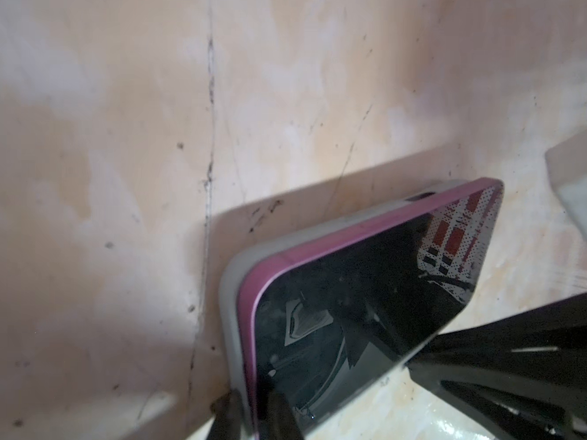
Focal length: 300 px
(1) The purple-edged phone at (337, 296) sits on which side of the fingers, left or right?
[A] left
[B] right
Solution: B
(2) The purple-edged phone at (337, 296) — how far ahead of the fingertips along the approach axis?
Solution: 1.8 cm.
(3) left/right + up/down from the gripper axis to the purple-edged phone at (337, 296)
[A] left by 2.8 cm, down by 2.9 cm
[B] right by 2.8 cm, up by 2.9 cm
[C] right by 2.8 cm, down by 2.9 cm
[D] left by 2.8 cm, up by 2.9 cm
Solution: B
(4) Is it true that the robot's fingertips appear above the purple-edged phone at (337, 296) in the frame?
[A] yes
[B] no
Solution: B
